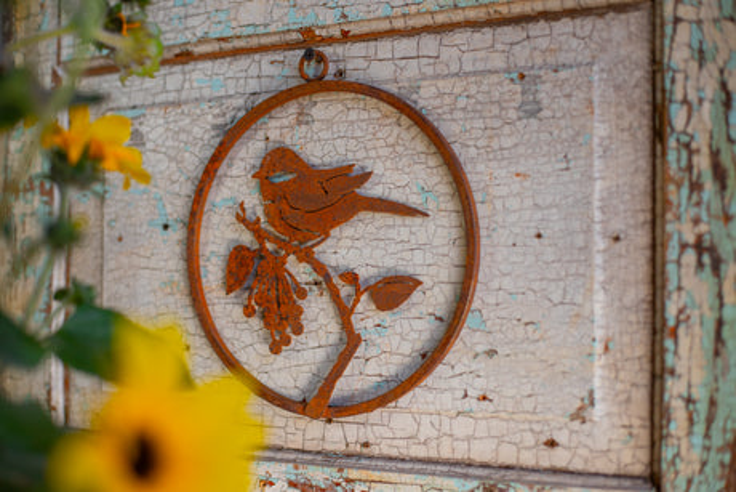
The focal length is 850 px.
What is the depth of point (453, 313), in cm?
67.1
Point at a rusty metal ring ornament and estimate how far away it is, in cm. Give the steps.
Position in the image: (469, 250)
Edge pixels: (322, 55), (341, 414)
Apparent size = √((341 - 322)² + (414 - 55)²) = 360 px
Real size ≈ 28.4 cm
Depth = focal length × real size / apparent size = 850 × 28.4 / 360 = 67.1 cm
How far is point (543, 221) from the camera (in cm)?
65.8
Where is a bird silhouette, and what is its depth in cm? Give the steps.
Position in the image: (316, 196)
Edge pixels: (253, 177), (426, 215)
Apparent size = √((426 - 253)² + (215 - 177)²) = 177 px
Real size ≈ 14.7 cm
Depth = focal length × real size / apparent size = 850 × 14.7 / 177 = 70.6 cm
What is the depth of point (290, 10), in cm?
72.0
